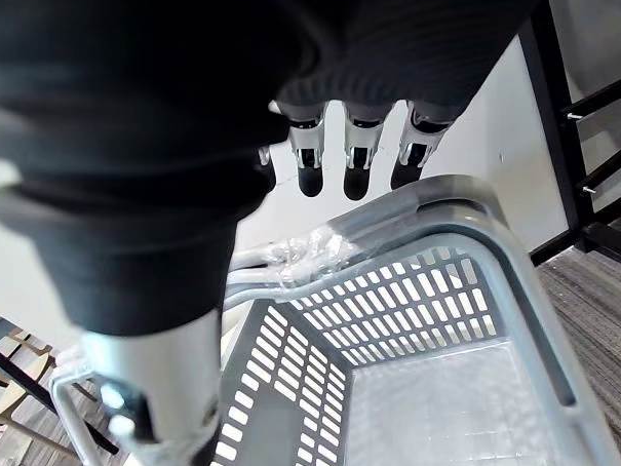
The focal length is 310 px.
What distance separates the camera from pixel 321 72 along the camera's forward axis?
0.236 ft

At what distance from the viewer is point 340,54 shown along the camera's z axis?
0.067 metres

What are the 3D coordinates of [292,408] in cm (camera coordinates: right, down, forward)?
(-1.9, 18.0, 31.4)

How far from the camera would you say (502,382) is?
303 mm

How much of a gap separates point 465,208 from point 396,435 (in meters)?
0.306

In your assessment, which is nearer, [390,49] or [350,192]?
[390,49]

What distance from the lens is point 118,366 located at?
68 mm

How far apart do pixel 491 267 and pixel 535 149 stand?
0.586 m

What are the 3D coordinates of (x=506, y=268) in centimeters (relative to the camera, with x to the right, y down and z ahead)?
(7.8, 1.4, 12.3)

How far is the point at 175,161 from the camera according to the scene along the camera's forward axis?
54mm

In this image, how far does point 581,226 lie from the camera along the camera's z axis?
2.159ft

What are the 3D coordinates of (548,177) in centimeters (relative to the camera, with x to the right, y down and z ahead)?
(46.0, -10.8, 60.4)

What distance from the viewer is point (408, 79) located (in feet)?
0.244

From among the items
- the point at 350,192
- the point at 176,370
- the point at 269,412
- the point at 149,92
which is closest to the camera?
the point at 149,92

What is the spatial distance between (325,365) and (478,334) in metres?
0.180

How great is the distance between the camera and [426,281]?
0.306 metres

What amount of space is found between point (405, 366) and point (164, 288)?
37.1 centimetres

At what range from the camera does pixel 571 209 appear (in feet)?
2.112

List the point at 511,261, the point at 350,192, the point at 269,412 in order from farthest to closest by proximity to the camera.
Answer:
the point at 269,412
the point at 350,192
the point at 511,261

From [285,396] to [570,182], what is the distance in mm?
669

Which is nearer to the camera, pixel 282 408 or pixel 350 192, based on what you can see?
pixel 350 192

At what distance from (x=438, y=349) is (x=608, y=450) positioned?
0.232m

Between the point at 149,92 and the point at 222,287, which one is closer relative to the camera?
the point at 149,92
